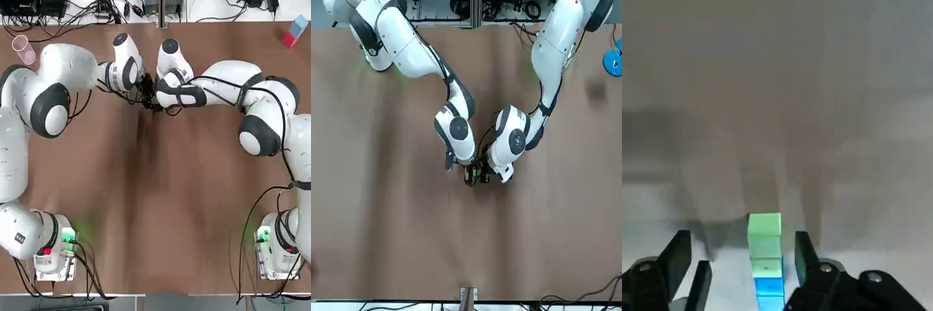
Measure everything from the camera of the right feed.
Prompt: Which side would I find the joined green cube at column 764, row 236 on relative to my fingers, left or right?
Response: right

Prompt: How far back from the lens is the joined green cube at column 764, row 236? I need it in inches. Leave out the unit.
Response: 6

